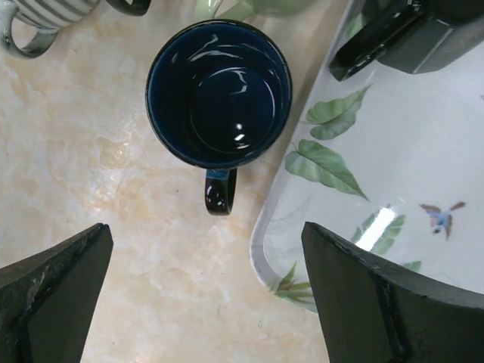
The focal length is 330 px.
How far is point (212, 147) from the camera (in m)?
0.272
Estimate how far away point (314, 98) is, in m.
0.257
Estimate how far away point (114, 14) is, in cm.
28.9
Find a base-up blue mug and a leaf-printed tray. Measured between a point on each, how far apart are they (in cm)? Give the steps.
Base-up blue mug: at (218, 86), depth ≈ 26.5 cm
Leaf-printed tray: at (407, 172), depth ≈ 25.3 cm
Offset across the image ≈ 16.3 cm
Depth offset = 26.5 - 25.3 = 1.2 cm
Straight-line distance = sqrt(offset across the image^2 + depth offset^2) = sqrt(16.3^2 + 1.2^2) = 16.3 cm
